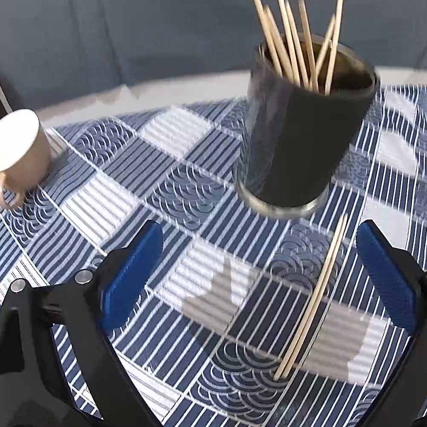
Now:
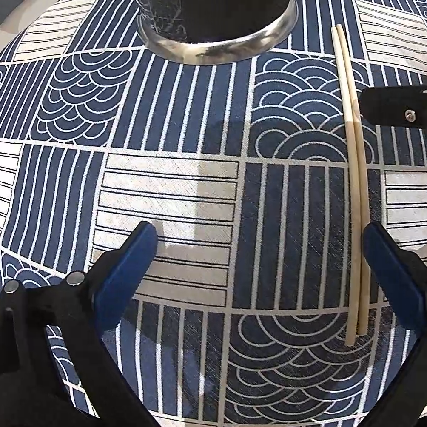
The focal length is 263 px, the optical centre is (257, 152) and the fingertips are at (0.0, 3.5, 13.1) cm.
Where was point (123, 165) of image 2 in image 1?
[202, 249]
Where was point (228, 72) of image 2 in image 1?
[272, 224]
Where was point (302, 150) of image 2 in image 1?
[291, 280]
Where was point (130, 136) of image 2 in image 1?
[211, 236]
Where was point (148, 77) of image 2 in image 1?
[231, 209]
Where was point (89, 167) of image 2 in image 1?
[182, 242]
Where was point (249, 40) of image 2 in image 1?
[290, 209]
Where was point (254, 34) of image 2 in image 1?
[294, 207]
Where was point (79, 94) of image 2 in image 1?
[187, 195]
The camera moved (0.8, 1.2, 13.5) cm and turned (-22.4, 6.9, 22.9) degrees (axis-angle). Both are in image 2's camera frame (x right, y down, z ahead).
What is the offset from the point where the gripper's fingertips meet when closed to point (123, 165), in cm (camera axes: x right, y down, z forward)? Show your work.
In image 1: (202, 249)
Lens distortion: too large to triangulate
Depth ≈ 12.6 cm
Right of the camera ≈ -7.0 cm
Down from the camera ≈ 0.7 cm
Offset = (right, down, depth) - fingertips = (-7.0, 0.7, 12.6) - (0.0, 3.5, 13.1) = (-7.0, -2.8, -0.5) cm
Is that point where the fingertips would close? no
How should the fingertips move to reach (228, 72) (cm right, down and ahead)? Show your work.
In image 1: (272, 224)
Lens distortion: too large to triangulate
Depth ≈ 14.9 cm
Right of the camera ≈ -1.7 cm
Down from the camera ≈ -4.7 cm
Offset = (right, down, depth) - fingertips = (-1.7, -4.7, 14.9) - (0.0, 3.5, 13.1) = (-1.7, -8.2, 1.8) cm
Is that point where the fingertips would close? no
